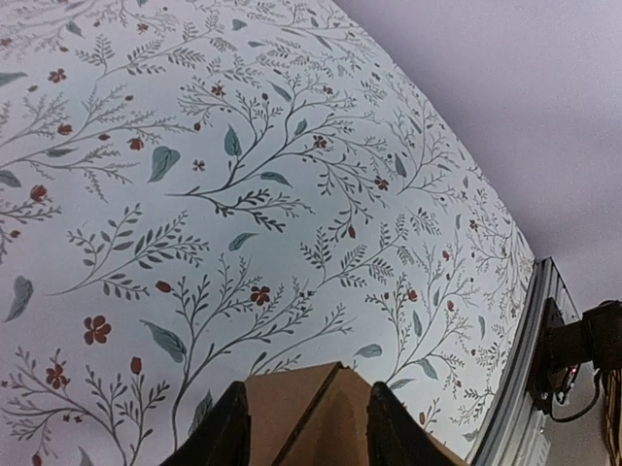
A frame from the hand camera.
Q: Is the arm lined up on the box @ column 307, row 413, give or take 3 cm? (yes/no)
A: yes
